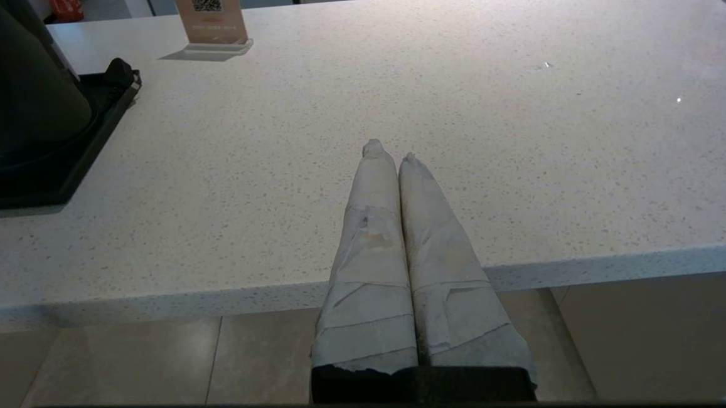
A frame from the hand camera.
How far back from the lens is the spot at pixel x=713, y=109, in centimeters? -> 43.9 centimeters
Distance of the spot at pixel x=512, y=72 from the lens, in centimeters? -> 51.3 centimeters
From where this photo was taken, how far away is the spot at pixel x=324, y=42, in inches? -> 23.8 inches
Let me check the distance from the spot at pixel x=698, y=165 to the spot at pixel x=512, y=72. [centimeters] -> 22.5 centimeters
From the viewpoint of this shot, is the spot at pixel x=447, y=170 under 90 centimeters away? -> yes
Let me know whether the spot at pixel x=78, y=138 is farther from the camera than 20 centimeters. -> yes
